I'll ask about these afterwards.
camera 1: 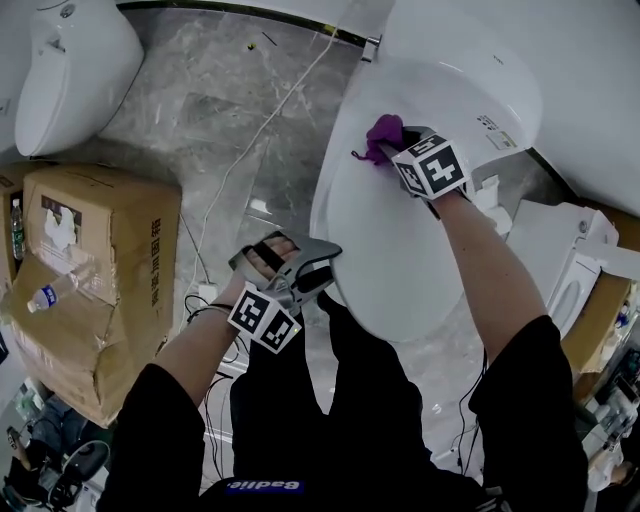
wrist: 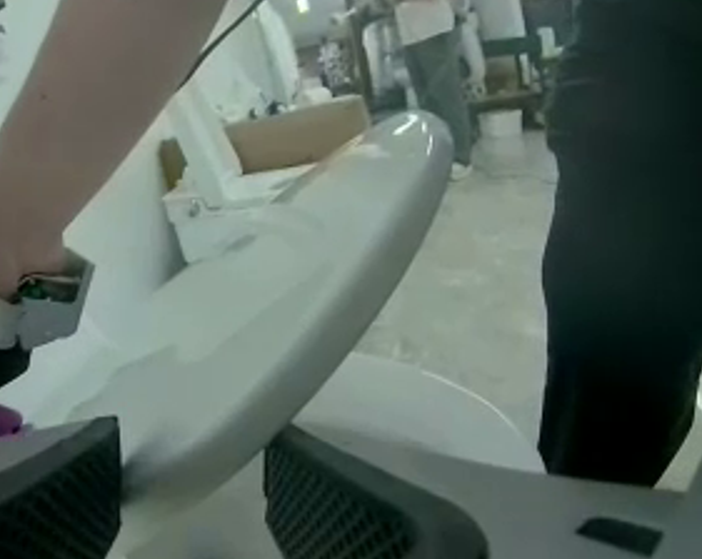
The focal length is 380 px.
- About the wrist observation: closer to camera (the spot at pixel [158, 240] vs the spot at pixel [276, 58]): spot at pixel [158, 240]
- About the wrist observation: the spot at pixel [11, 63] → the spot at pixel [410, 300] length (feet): 4.4
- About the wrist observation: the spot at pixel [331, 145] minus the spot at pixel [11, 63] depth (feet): 2.4
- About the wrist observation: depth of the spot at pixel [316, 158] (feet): 4.2
